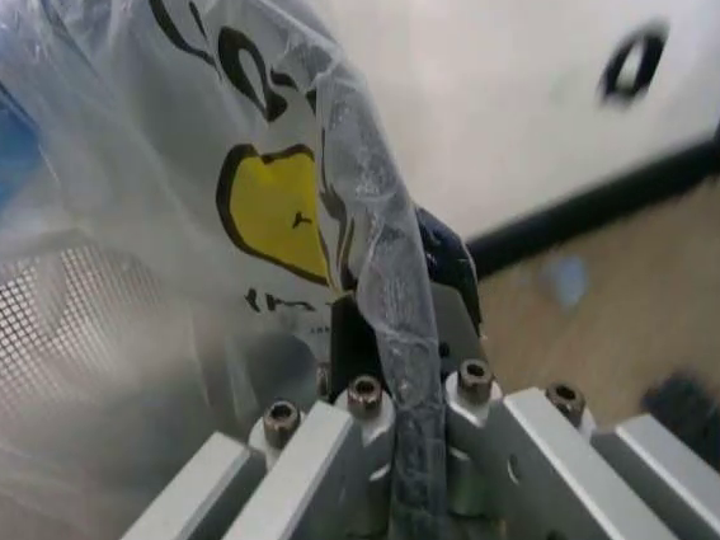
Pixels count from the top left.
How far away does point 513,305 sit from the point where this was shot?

The depth is 47.5 centimeters.

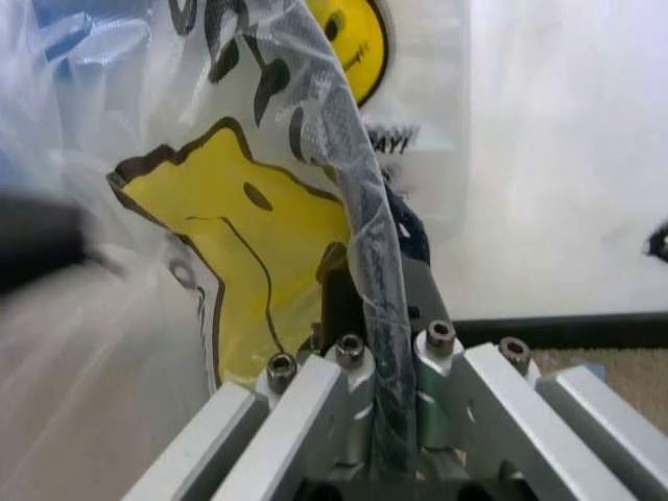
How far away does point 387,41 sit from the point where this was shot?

The depth is 34.4 centimeters.

